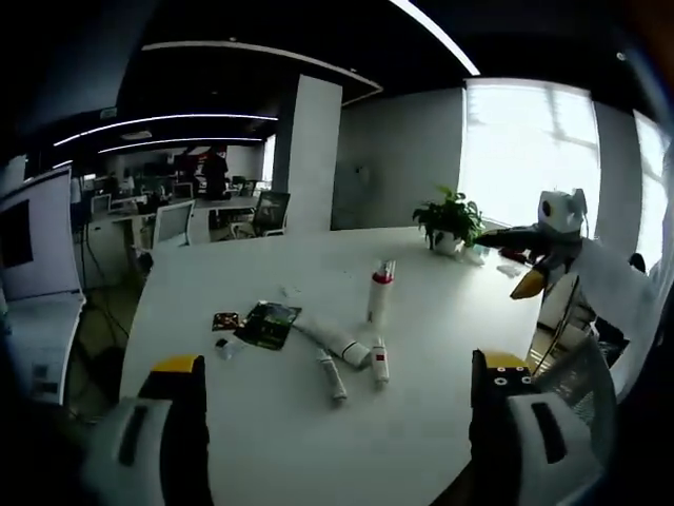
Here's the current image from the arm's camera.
I'd like the distance from the camera to the dark green packet at 268,324. [cm]
about 46.4 centimeters

Relative to the white bench at 263,432, how far back does the potted plant at 452,221 sit (cm)?
about 80.2 centimeters

If you measured straight from the white bench at 263,432 to the potted plant at 452,221 with a ruler, what would you get (cm)?
about 112.5 centimeters

Determine whether the small dark sachet at 225,320 is positioned farther from the camera than the point at 245,133.
no

Could you tell me how far apart the point at 245,133 and the small dark sachet at 225,320 really are (cm)?
about 648.3 centimeters

the depth at the point at 413,170 (cm)?
about 284.2 centimeters

Give me the direct distance from the point at 187,253 to the dark green packet at 268,324. [cm]
about 63.3 centimeters

